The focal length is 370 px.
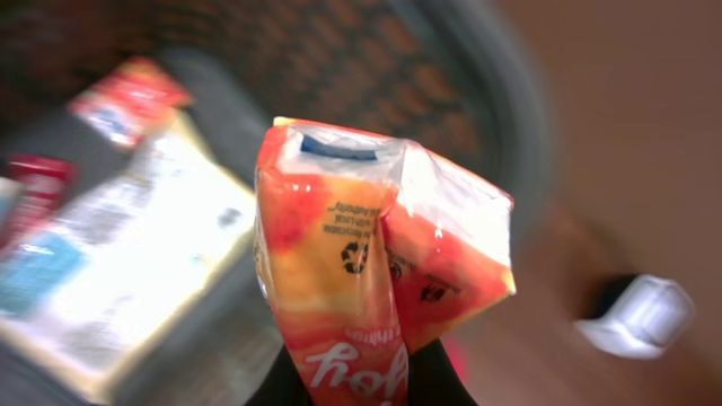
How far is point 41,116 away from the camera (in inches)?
11.86

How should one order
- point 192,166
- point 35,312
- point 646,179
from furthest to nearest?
point 646,179 > point 192,166 > point 35,312

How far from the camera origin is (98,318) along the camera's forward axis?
28.4cm

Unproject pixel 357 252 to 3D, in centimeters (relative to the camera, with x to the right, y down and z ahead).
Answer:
(-0.1, 0.8, 6.4)

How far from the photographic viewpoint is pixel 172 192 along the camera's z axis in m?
0.315

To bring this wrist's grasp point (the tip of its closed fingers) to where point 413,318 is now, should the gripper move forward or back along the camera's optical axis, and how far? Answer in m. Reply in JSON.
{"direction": "back", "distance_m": 0.027}

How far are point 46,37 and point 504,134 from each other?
1.030ft

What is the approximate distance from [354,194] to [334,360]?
30 mm

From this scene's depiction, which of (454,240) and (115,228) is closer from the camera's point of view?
(454,240)

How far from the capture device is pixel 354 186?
64mm

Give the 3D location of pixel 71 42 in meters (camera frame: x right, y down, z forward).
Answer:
(-0.218, -0.122, 0.273)

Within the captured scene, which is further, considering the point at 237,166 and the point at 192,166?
the point at 237,166

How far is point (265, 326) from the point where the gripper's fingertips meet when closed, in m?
0.329

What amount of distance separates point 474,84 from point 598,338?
57.7 cm

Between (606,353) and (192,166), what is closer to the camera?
(192,166)

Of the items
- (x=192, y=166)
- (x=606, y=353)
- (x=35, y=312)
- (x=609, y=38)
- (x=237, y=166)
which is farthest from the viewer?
(x=606, y=353)

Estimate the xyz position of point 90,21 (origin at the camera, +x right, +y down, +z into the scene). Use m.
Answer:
(-0.202, -0.136, 0.270)

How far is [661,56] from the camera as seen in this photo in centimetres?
43.8

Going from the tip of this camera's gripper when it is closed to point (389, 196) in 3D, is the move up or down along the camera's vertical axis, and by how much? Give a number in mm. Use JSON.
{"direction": "up", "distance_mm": 35}

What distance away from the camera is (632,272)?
64.4cm

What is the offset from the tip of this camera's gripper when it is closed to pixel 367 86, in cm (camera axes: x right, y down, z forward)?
(0.5, -11.7, 16.2)

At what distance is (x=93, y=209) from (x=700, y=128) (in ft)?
2.160

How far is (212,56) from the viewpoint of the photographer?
1.181ft

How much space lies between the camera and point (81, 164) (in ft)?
1.020

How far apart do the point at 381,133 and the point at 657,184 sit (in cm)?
45.7

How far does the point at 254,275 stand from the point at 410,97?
8.93 inches

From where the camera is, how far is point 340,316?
0.064 m
